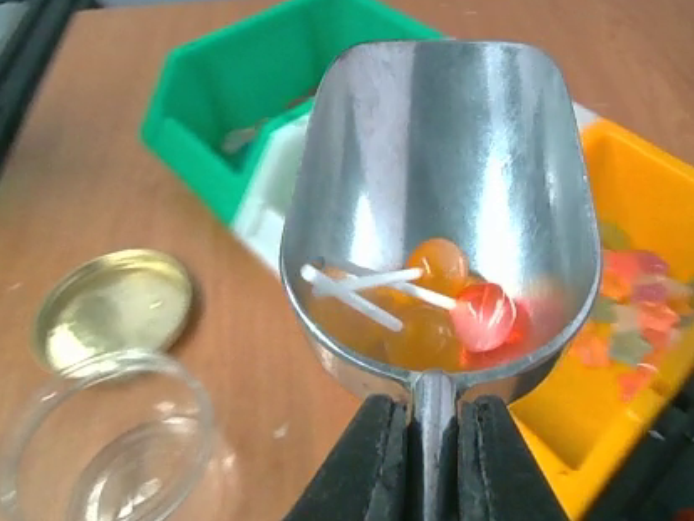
How wide does the hand have to open to take the gold lid at (129, 299) in cm? Digits only.
8.7
How far from the camera would you say the scoop at (446, 139) is in cm? Digits only.
13.3
Find the distance between the gold lid at (129, 299) and the camera. Measure in cm. Digits only.
38.4
